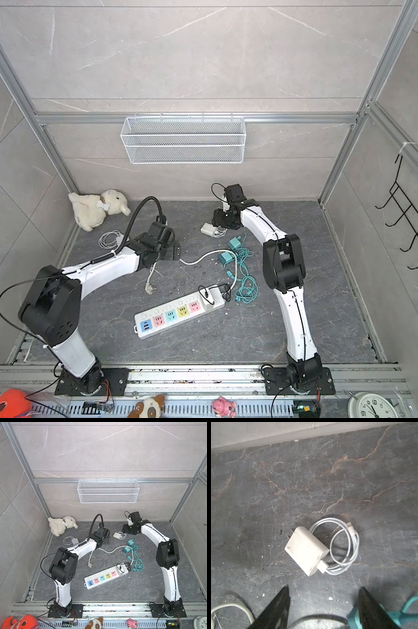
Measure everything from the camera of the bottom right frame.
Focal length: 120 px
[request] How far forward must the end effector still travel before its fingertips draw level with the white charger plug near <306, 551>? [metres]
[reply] 0.076
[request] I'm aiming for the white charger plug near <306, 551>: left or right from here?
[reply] left
